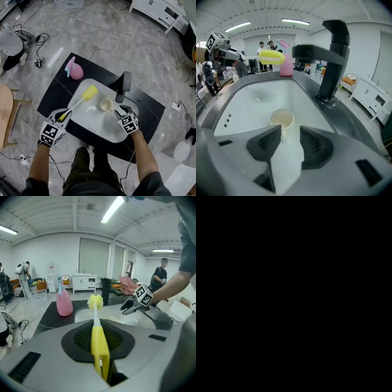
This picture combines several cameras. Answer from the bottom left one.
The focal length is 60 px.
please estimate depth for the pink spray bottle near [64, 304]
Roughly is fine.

25 cm.

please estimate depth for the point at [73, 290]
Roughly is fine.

222 cm.

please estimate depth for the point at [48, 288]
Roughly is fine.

222 cm.

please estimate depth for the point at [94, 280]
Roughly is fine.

234 cm.

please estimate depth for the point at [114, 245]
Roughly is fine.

240 cm.

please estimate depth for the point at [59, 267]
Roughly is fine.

208 cm.

